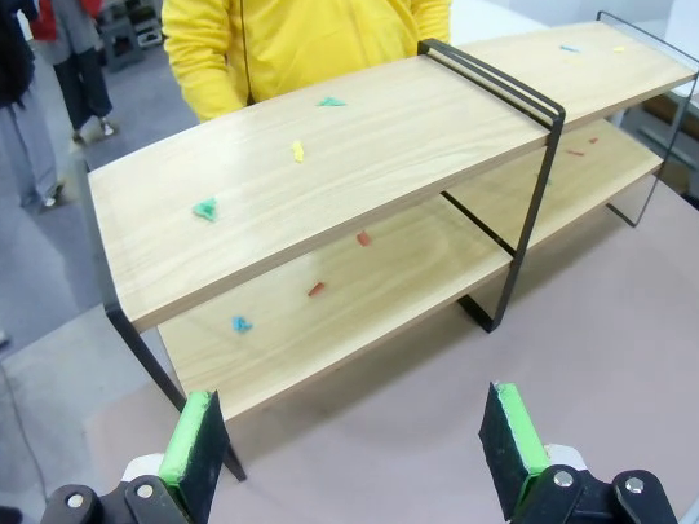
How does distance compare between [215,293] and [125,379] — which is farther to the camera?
[125,379]

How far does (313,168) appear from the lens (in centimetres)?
37.2

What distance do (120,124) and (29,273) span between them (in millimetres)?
1262

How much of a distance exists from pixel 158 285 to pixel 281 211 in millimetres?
104

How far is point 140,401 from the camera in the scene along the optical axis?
60.4 centimetres

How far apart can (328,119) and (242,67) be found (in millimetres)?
318

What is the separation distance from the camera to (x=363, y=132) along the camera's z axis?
0.405 metres

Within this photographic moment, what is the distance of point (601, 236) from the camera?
778 mm

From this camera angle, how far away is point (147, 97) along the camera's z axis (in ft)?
9.656

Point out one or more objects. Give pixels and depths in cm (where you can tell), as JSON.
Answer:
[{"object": "tabletop", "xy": [629, 333], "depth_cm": 64.3}, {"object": "shelves", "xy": [358, 139], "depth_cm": 39.8}, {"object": "person", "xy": [306, 16]}]

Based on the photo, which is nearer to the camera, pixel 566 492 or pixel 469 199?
pixel 566 492

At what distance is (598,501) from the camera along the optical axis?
0.086 meters

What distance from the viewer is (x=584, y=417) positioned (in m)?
0.561

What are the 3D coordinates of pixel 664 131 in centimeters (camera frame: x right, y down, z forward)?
(186.3, -78.3, 226.0)

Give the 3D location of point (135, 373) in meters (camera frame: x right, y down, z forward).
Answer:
(-0.777, 0.399, 1.544)

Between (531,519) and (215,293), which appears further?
(215,293)

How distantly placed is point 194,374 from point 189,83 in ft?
1.292

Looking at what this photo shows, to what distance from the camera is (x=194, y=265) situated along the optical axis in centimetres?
30.8
